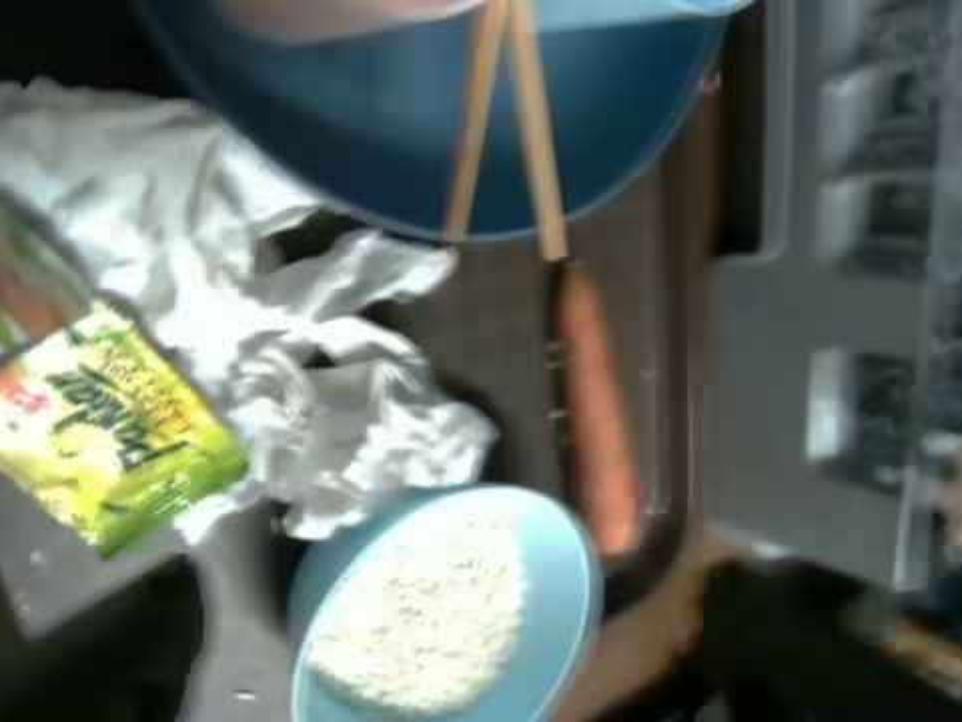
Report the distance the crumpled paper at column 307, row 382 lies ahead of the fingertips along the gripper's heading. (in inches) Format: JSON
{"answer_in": 4.3}

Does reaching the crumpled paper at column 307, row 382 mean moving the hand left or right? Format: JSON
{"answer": "left"}

